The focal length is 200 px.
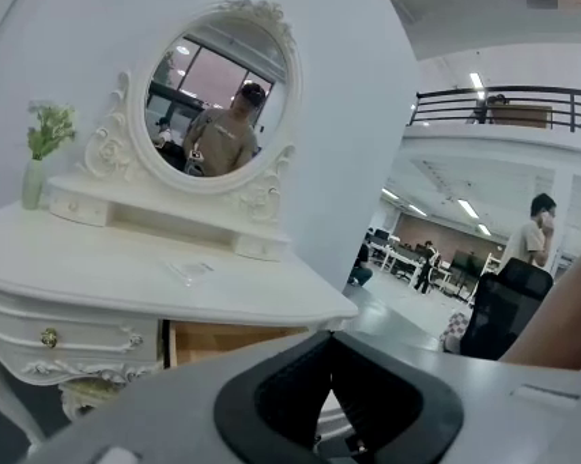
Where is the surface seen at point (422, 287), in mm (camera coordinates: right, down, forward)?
(3422, 1515, 4596)

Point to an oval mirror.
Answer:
[222,112]

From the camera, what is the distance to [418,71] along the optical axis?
93.0 cm

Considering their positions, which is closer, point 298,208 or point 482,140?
point 298,208

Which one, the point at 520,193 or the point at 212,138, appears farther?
the point at 520,193

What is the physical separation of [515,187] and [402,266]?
12.122ft

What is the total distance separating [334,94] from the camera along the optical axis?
2.515 ft

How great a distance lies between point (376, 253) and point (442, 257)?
6.479 feet

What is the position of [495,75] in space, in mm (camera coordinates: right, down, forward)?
(4079, -3359, 2276)

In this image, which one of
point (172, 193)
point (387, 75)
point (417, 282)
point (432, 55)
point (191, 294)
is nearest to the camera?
point (191, 294)

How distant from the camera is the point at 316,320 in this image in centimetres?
46.1

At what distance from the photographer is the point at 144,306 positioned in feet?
1.04

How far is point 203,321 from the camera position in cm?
37.2

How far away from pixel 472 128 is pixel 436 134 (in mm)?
578

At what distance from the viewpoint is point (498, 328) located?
0.73 metres

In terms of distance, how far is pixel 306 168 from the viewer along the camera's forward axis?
2.729 feet

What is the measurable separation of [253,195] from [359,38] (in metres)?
0.89

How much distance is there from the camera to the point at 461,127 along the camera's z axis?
2.08 metres
